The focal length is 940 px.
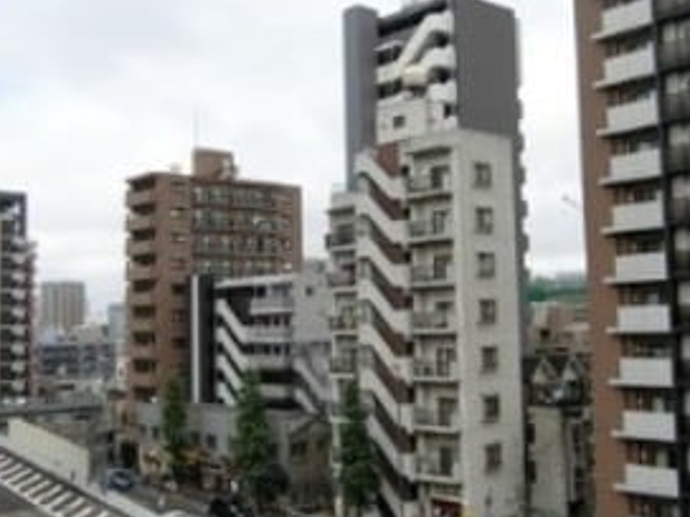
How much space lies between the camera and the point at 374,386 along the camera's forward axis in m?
55.3

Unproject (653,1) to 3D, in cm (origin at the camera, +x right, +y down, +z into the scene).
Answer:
(1384, -1156, 4186)

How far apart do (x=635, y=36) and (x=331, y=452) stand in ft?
110

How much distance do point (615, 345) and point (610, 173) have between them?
8018 millimetres

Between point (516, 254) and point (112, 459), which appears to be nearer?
point (516, 254)

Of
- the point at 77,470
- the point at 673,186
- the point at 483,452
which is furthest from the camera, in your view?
the point at 77,470

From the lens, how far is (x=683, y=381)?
40.4 metres

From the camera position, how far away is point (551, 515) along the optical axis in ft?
169

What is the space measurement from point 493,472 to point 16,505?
1085 inches

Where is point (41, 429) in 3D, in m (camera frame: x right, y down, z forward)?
(-22.35, 12.63, 70.32)

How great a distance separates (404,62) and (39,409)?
3351cm

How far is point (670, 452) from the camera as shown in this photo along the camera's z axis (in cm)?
4086

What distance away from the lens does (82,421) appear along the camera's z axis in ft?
223

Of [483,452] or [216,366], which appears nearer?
[483,452]

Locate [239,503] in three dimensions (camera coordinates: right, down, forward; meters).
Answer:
(-6.48, 15.13, 58.52)

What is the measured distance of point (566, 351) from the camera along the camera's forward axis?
66.2 m

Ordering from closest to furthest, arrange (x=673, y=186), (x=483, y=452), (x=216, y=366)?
1. (x=673, y=186)
2. (x=483, y=452)
3. (x=216, y=366)

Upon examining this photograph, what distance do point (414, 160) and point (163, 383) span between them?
113 feet

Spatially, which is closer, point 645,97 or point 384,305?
point 645,97

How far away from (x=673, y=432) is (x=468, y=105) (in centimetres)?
3076

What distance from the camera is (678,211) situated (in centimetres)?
4083

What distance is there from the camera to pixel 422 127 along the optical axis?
6456 cm

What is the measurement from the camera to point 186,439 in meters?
69.9
